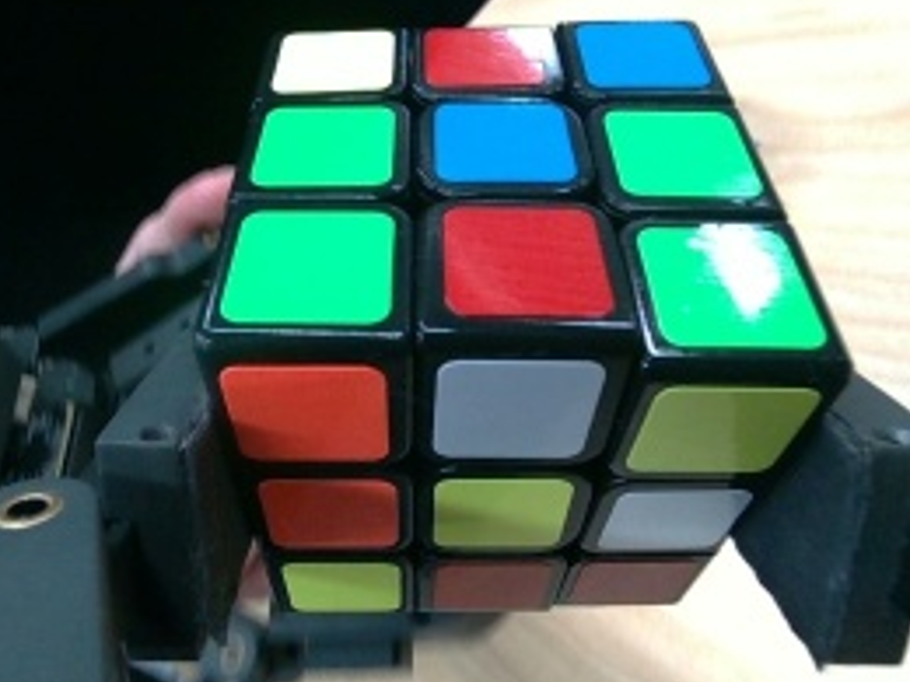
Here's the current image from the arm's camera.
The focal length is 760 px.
Where along the depth axis is the puzzle cube near (523, 354), counting from the camera? I need it in cm. Number only.
7.0
will need to grip the puzzle cube near (523, 354), how wide is it
I need it in cm. Number only.
5.8
